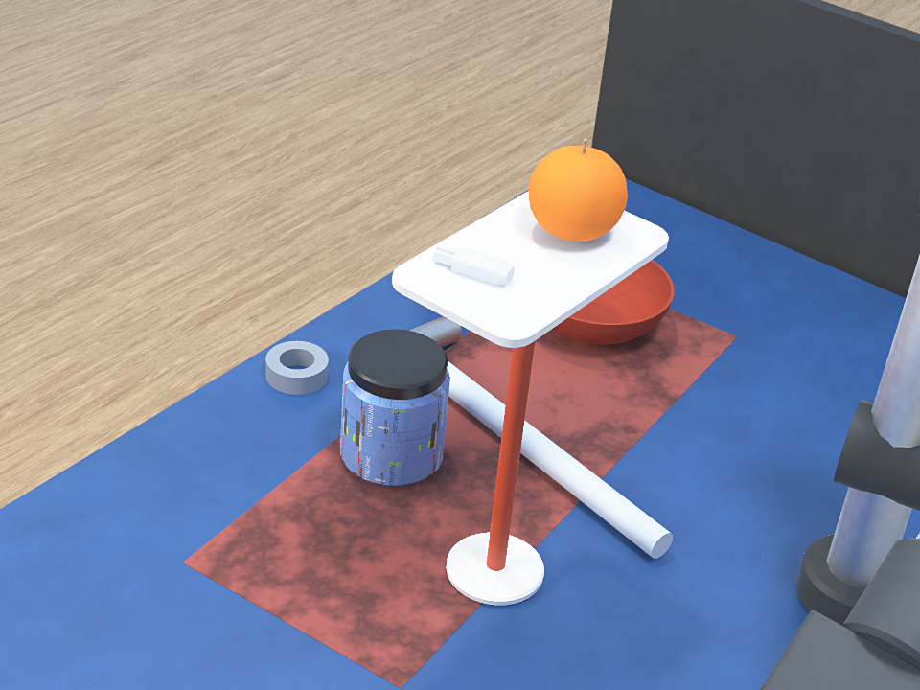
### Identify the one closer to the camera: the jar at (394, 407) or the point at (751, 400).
Pretty sure it's the jar at (394, 407).

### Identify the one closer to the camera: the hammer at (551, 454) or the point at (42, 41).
Pretty sure it's the hammer at (551, 454).

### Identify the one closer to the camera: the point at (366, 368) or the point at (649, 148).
Pretty sure it's the point at (366, 368).

